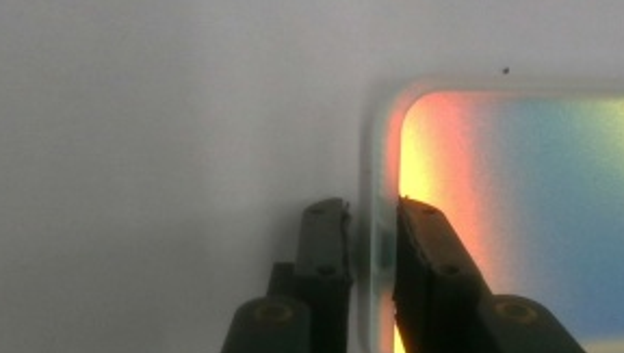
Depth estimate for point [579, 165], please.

Roughly 0.095 m

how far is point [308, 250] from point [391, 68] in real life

Roughly 0.049 m

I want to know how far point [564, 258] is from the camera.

Roughly 0.097 m

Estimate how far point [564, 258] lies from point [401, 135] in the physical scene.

Roughly 0.043 m

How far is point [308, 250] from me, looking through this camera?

Roughly 0.075 m

